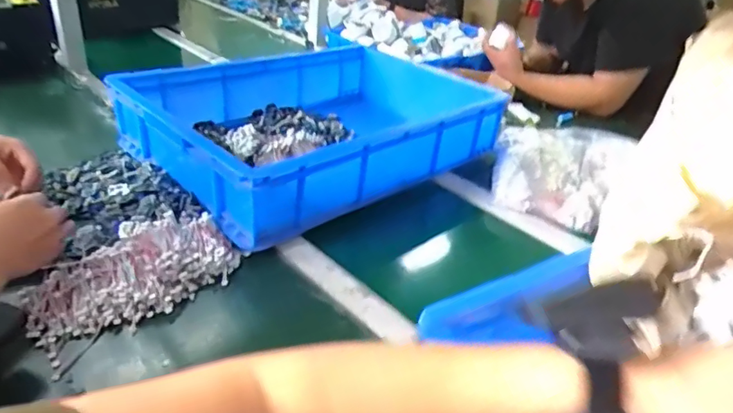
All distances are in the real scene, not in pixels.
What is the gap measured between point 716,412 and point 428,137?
2.033 feet

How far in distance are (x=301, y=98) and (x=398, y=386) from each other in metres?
0.959

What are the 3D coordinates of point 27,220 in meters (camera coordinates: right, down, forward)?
(-0.374, 0.016, 0.558)

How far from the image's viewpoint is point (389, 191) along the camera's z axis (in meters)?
0.801

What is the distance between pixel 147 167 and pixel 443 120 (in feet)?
1.566

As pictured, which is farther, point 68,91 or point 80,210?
point 68,91

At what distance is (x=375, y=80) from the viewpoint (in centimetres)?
125.1

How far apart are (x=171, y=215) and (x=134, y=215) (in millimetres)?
50

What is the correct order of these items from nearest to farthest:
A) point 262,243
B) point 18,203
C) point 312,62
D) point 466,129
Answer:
point 18,203 → point 262,243 → point 466,129 → point 312,62

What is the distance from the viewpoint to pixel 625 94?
1.275m

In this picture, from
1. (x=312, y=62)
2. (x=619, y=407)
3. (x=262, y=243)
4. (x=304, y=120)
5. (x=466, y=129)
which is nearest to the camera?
(x=619, y=407)

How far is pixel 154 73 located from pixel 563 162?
0.738m

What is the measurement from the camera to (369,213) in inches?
30.84

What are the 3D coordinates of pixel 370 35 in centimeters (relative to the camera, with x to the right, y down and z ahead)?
(1.0, -49.1, 145.0)

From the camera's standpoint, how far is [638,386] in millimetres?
271

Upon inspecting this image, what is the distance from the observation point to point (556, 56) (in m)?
1.543

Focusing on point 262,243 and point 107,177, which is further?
point 107,177

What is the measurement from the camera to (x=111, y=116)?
99.4cm

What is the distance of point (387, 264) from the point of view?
802 millimetres

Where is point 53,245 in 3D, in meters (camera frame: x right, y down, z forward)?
(-0.354, 0.044, 0.571)

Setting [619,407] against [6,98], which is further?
[6,98]

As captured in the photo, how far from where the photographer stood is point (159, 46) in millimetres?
1613

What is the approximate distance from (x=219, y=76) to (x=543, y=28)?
1.013 metres
